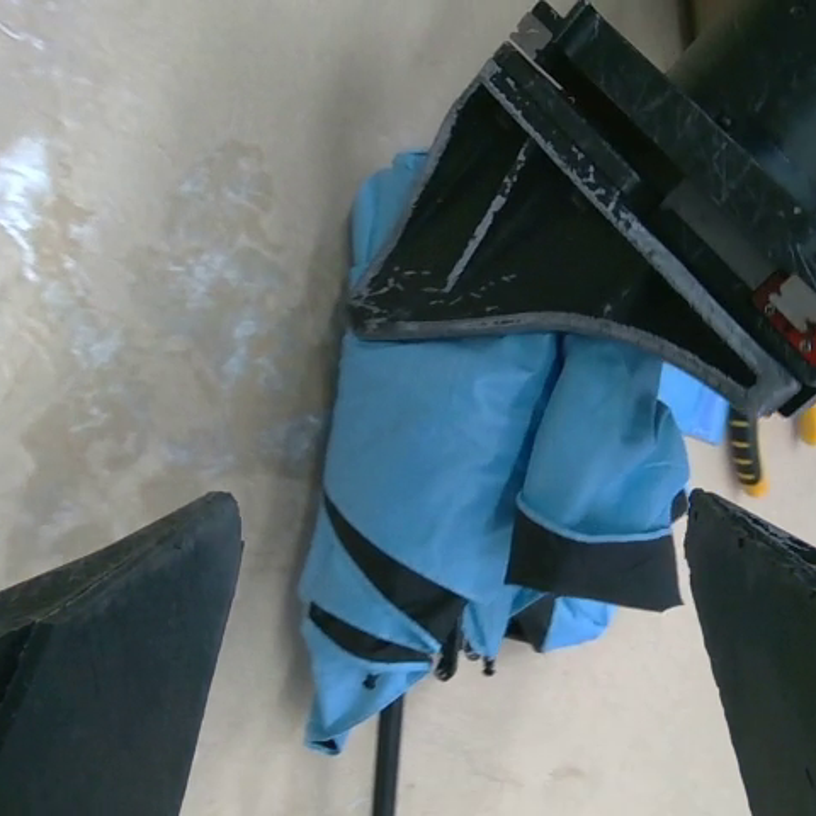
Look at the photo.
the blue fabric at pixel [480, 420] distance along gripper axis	0.048 m
